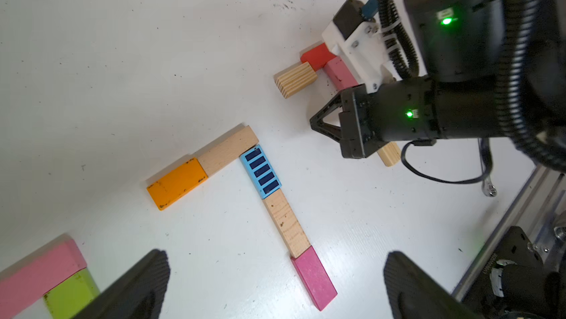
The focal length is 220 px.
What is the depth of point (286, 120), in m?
0.321
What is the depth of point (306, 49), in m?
0.365
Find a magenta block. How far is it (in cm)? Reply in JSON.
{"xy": [322, 291], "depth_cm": 26.0}
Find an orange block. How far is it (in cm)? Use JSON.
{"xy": [181, 180], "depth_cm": 24.9}
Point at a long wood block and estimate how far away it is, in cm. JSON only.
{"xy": [20, 289], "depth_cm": 19.2}
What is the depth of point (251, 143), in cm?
28.4
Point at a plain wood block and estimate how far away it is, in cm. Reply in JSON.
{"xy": [277, 205], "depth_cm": 27.2}
